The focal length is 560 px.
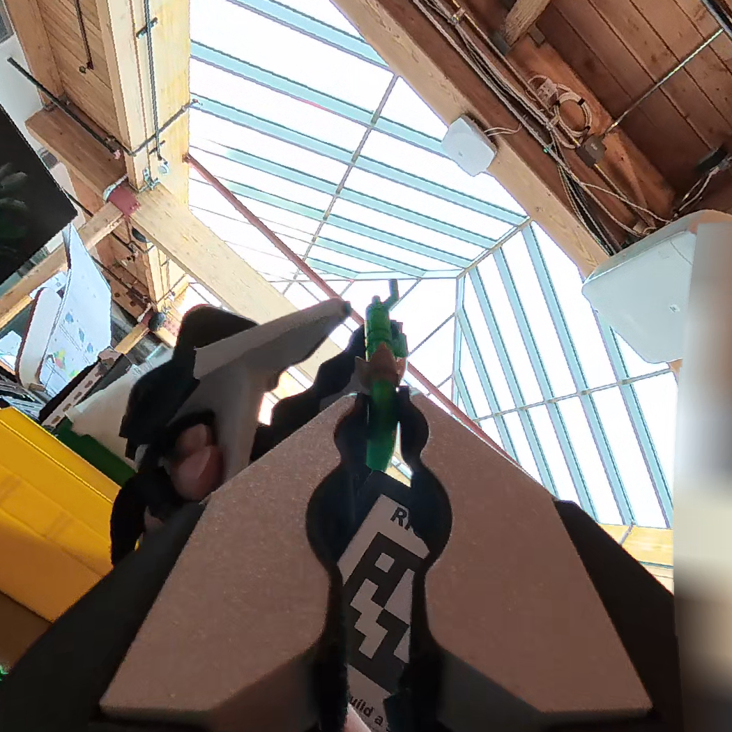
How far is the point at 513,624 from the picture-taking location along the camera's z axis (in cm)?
6.8

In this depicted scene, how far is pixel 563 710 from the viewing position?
5.7 cm

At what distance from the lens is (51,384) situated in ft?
4.268

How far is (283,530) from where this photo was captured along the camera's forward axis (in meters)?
0.087

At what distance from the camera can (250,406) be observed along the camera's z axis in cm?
19.1

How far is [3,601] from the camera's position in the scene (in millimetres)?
417

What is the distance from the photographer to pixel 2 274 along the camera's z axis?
0.448 m

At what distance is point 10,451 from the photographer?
43.4 centimetres

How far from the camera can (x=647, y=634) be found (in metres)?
0.066
